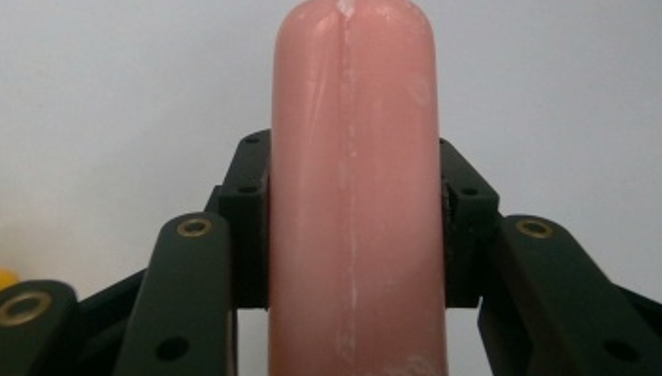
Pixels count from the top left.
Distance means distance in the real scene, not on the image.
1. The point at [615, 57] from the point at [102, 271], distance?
305 mm
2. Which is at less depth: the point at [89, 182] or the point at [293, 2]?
The point at [89, 182]
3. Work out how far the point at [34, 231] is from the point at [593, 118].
301 mm
